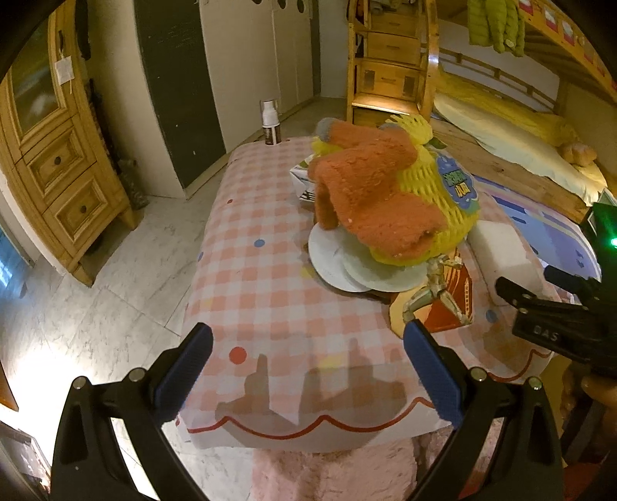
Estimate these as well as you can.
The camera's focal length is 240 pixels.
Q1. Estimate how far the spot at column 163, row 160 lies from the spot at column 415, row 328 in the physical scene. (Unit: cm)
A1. I'd say 116.9cm.

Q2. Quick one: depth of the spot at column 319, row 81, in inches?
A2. It's roughly 82.9in from the lens.

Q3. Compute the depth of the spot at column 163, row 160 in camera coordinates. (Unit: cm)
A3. 88.0cm, roughly.

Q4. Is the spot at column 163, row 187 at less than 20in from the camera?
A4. No.

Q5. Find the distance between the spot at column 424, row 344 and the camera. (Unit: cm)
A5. It's 8.7cm away.

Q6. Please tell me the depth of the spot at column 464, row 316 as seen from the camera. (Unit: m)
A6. 0.177m, roughly.

